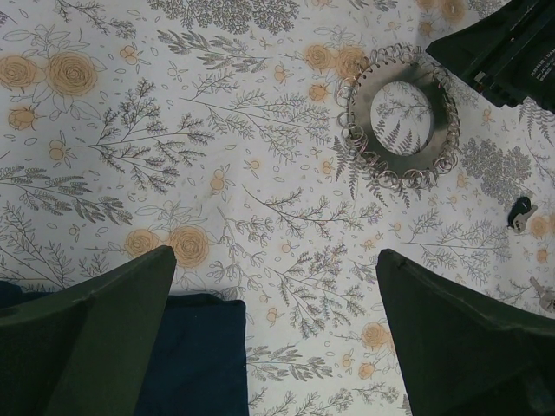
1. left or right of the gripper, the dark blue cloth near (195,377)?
Left.
